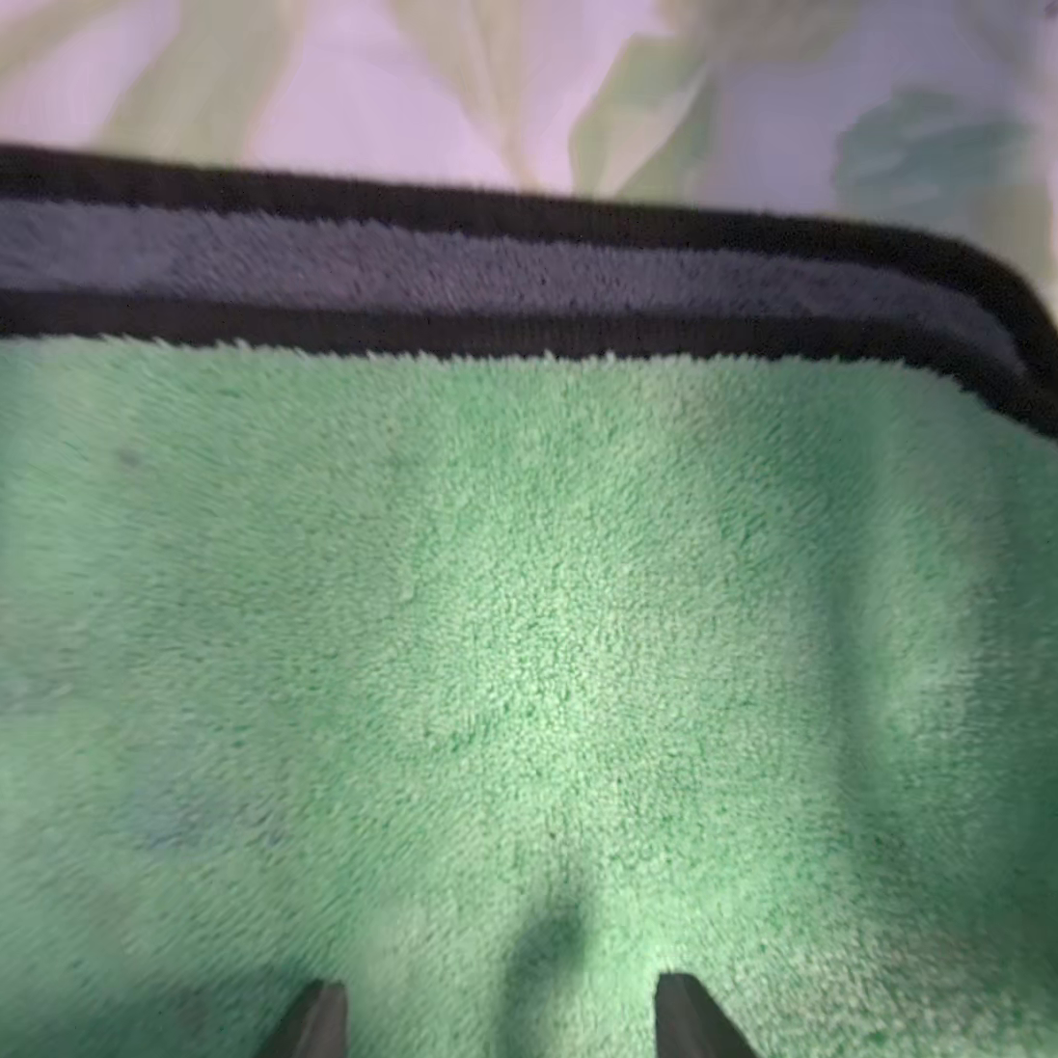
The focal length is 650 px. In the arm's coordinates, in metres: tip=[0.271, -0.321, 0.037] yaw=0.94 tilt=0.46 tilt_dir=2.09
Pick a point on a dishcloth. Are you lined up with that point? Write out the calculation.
Dishcloth: pixel (496, 650)
Where the gripper would land: (497, 934)
Error right in the image ≈ 0.000 m
Error up in the image ≈ 0.042 m
Image right, in the arm's axes = (cos(yaw), sin(yaw)) = (cos(0.94), sin(0.94)) = (0.590, 0.808)
Image up, in the arm's axes = (-sin(yaw), cos(yaw)) = (-0.808, 0.590)
Move = error right × image right + error up × image up = 0.000 × (0.590, 0.808) + 0.042 × (-0.808, 0.590) = (-0.034, 0.025) m
New position = tip + move = (0.271, -0.321) + (-0.034, 0.025) = (0.237, -0.296) m
Length of the move = √((-0.034)² + 0.025²) = 0.042 m
Lined up (within 0.02 m)? 0.042 ≥ 0.02, so no
